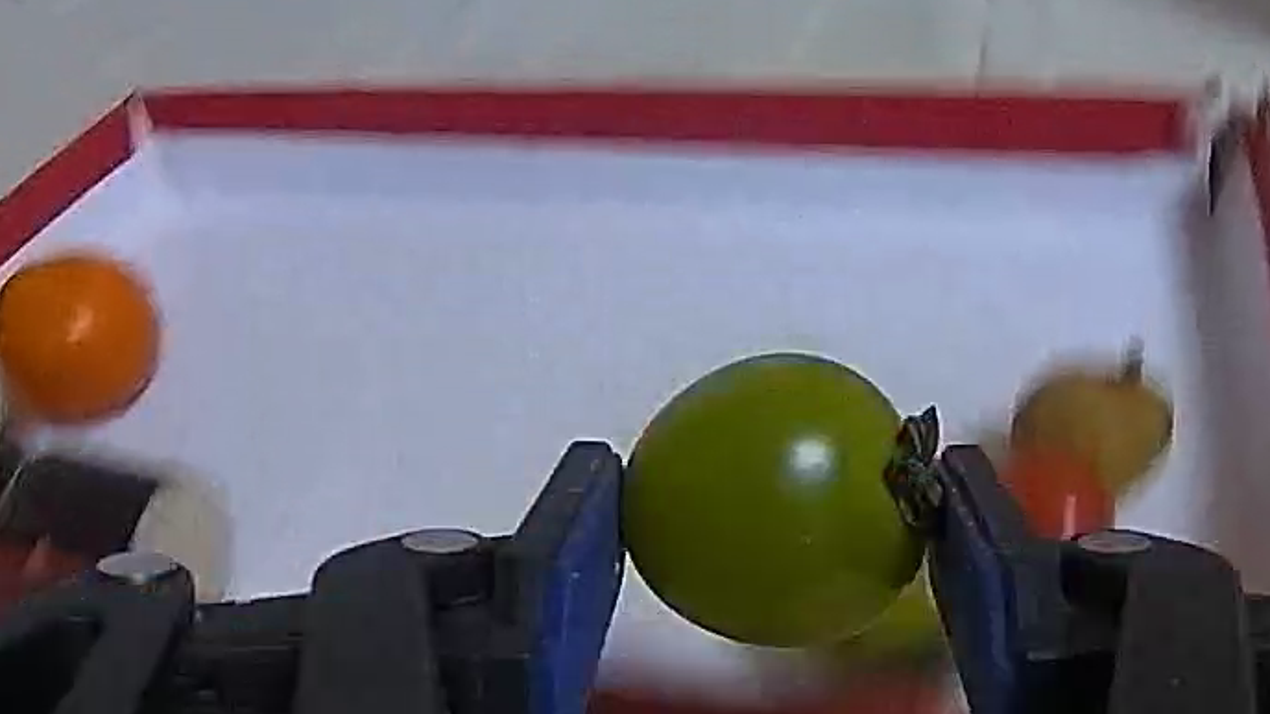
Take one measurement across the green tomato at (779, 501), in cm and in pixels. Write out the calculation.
True span ≈ 3.1 cm
Opposite edges: (777, 353), (783, 653)
Apparent span = sqrt((783 - 777)^2 + (653 - 353)^2) = 300 px
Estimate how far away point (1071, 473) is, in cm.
22.8
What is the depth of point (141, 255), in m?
0.357
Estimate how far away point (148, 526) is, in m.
0.214
